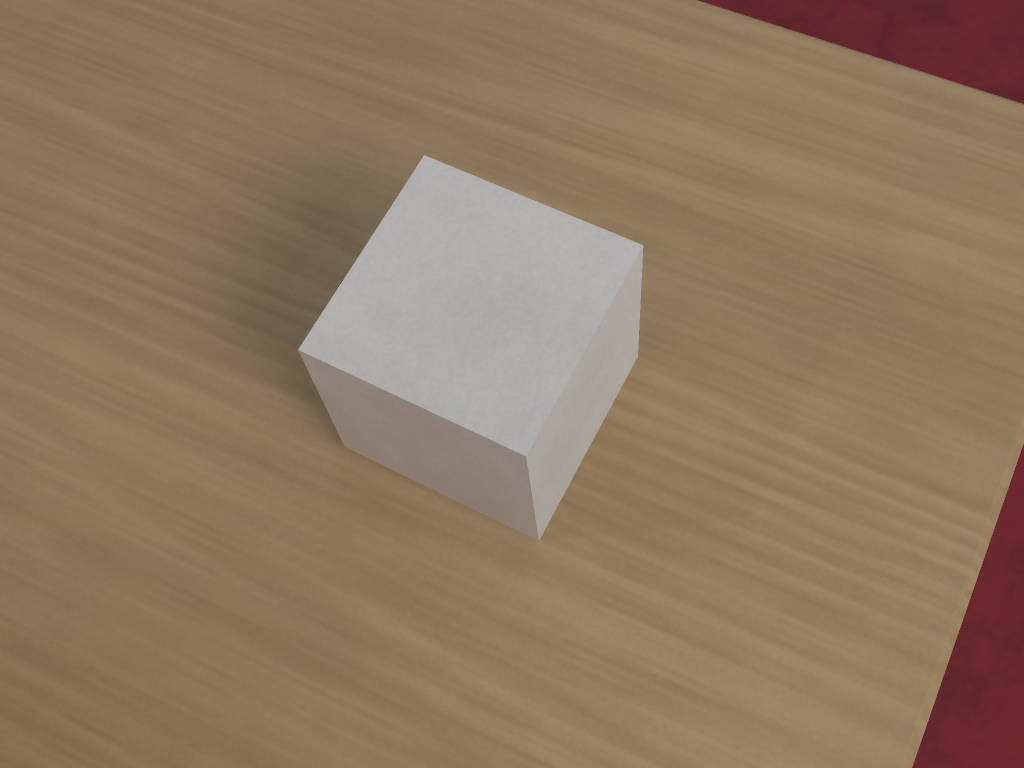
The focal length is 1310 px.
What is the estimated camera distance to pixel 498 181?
0.265 meters

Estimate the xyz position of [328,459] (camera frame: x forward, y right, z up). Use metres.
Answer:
(0.242, -0.034, -0.014)

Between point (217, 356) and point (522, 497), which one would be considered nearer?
point (522, 497)

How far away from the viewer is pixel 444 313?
207 millimetres

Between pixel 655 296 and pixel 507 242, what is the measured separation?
0.049m

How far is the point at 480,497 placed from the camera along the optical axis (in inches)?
8.94

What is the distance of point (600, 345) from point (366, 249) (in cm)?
4.1

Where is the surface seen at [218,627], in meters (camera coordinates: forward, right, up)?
(0.230, -0.051, -0.043)

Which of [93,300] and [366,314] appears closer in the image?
[366,314]

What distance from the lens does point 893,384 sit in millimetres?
241

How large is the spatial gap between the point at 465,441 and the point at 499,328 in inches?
0.73

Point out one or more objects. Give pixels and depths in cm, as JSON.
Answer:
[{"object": "block", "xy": [479, 343], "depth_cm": 20.4}]

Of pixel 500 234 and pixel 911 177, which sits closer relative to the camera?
pixel 500 234

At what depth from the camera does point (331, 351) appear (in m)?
0.205

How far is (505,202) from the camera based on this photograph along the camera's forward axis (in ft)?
0.705

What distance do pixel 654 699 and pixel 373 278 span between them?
0.084 metres

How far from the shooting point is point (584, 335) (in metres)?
0.204

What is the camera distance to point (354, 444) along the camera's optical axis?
0.238 metres
